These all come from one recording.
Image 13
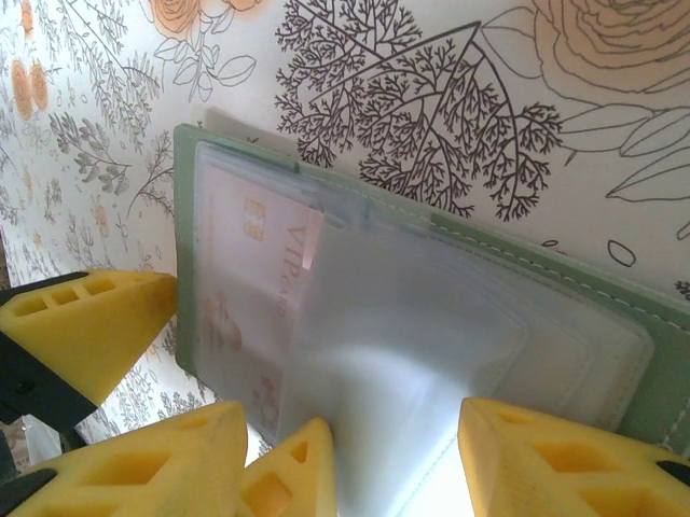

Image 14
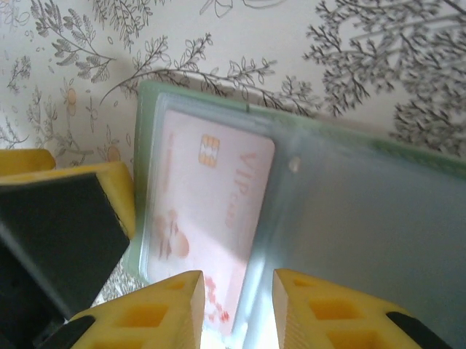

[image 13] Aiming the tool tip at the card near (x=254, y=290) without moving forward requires 3 centimeters to the left and 0 centimeters up.
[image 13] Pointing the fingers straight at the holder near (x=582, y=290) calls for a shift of 4 centimeters to the right and 3 centimeters up.
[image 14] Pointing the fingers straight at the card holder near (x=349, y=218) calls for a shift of 3 centimeters to the right and 2 centimeters up.
